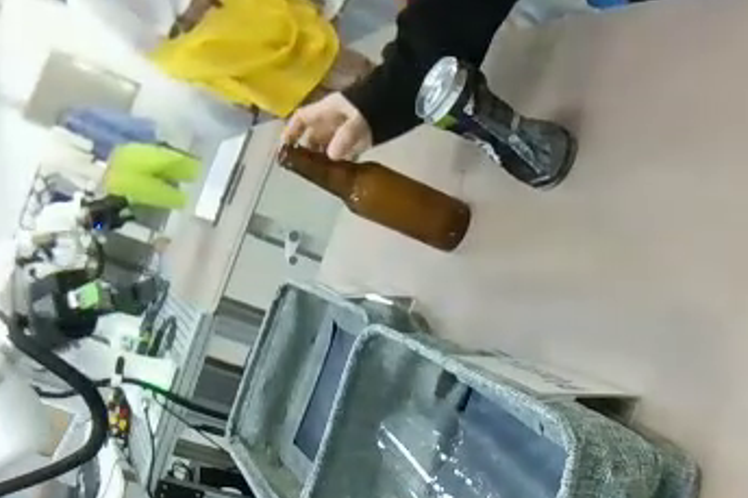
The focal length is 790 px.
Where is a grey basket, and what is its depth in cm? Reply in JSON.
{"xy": [629, 486], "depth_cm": 41.1}
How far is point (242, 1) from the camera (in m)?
2.299
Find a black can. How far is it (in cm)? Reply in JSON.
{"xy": [455, 101], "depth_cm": 58.3}
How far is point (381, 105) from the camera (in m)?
0.744
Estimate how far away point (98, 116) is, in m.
5.049
